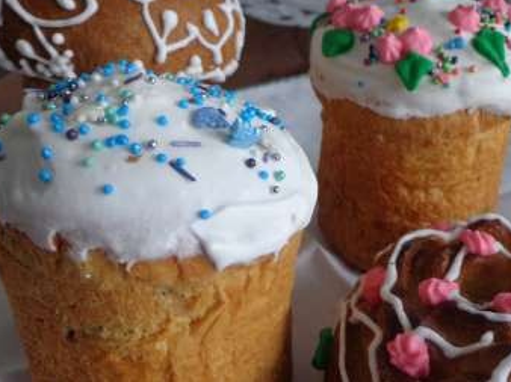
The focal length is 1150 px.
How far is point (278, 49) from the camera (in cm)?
66.5
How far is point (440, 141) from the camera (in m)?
0.452
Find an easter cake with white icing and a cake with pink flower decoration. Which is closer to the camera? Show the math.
Easter cake with white icing: at (147, 227), depth: about 34.2 cm
Cake with pink flower decoration: at (416, 109), depth: about 43.5 cm
Compare the depths: 34.2 < 43.5
Answer: easter cake with white icing
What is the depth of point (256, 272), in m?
0.368
